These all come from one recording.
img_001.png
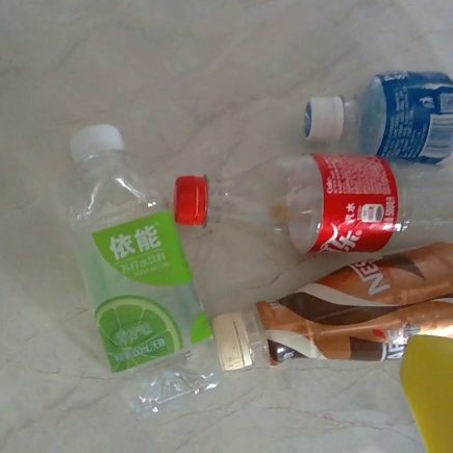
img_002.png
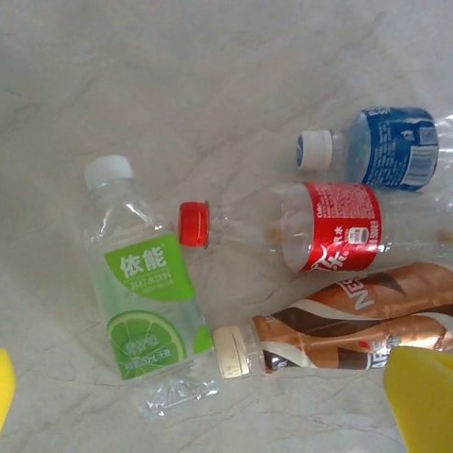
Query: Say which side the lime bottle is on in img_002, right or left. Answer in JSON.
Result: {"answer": "left"}
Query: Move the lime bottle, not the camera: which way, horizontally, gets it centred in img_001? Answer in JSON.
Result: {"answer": "right"}
